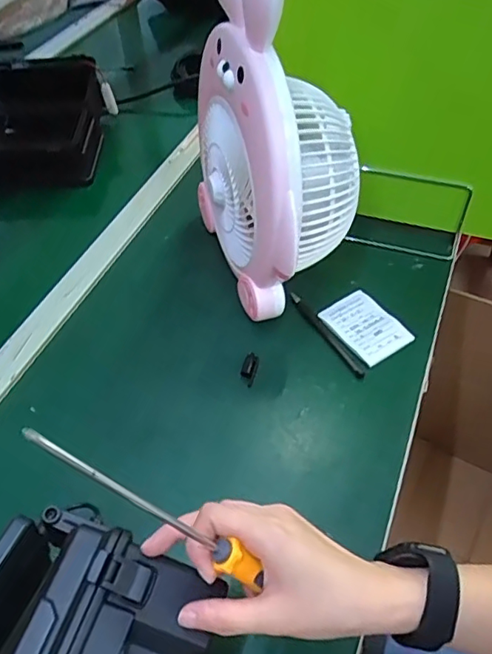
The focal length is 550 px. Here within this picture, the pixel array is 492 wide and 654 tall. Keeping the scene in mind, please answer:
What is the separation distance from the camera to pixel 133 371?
59.3 centimetres

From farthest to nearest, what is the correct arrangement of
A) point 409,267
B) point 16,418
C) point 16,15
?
1. point 16,15
2. point 409,267
3. point 16,418

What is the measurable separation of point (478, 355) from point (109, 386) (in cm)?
70.1

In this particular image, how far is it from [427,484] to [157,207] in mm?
850

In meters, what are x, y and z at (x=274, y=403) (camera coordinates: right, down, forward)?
(0.029, 0.078, 0.563)

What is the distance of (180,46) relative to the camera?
130.5cm

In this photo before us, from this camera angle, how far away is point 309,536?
0.348m

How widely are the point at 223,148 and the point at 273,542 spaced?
388 millimetres

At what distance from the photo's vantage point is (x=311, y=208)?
20.74 inches

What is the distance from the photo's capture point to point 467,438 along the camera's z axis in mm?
1164

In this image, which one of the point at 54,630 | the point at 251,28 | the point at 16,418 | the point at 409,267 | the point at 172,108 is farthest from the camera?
the point at 172,108

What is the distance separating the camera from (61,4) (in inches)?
48.19

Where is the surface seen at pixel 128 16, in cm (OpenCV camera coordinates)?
(-29.1, -76.9, 134.6)

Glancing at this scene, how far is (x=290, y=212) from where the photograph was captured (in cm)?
49.2

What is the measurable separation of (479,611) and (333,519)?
0.528ft

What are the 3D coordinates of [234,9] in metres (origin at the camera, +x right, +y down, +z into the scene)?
(-0.010, -0.281, 0.482)

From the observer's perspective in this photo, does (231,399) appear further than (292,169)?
Yes

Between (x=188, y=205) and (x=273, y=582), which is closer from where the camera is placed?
(x=273, y=582)

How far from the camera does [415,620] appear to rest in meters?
0.336

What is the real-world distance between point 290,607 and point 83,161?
68.9 cm

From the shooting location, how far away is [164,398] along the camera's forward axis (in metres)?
0.573

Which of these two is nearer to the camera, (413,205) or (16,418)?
(16,418)

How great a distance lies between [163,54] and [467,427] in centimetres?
113.4
